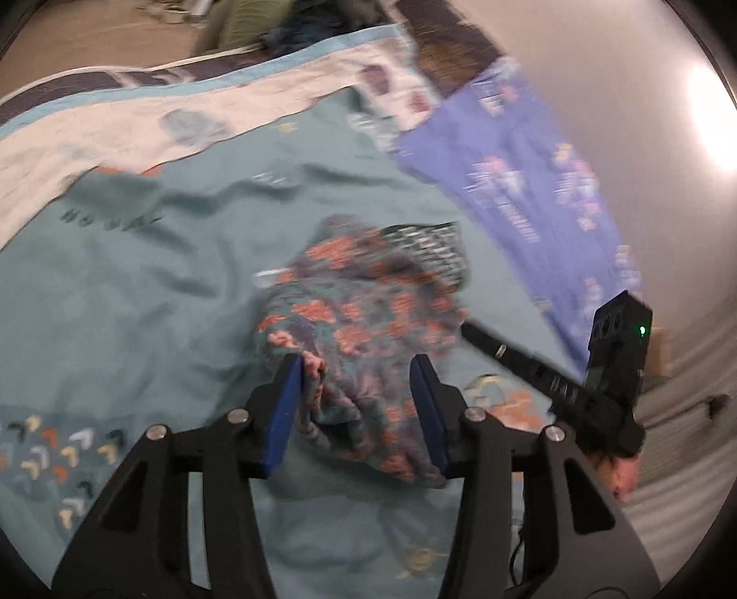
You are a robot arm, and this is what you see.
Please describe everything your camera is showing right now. My two gripper fingers are in front of a crumpled dark cloth with an orange-pink floral pattern, lying on a teal patterned bedspread. A purple patterned cloth lies toward the upper right, with a pale wall beyond it, and a bit of floor shows at the upper left. A black device with a small green light is on the right.
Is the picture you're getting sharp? No, it is rather soft and blurry, especially on the fabrics.
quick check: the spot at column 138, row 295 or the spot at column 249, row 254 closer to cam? The spot at column 138, row 295.
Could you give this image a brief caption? Gripper over a crumpled floral cloth on a bed
